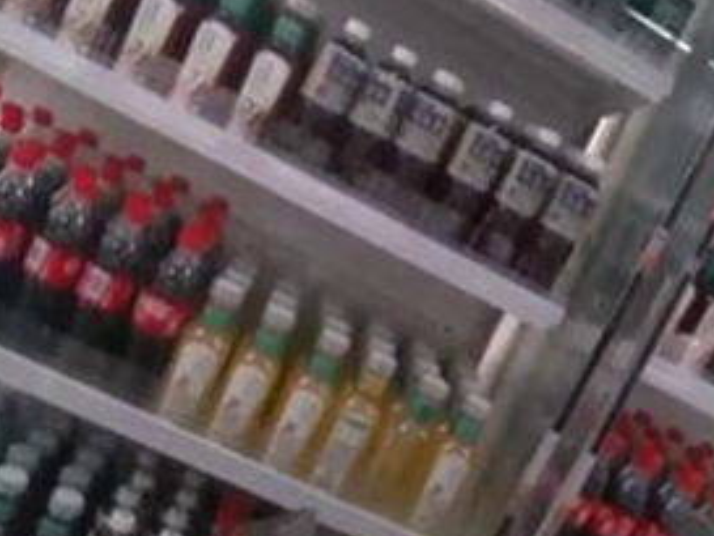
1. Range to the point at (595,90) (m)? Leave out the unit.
1.23
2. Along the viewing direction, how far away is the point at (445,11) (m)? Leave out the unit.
1.32
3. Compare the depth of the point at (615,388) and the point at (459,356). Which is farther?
point at (459,356)
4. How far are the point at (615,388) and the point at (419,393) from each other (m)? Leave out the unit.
0.26
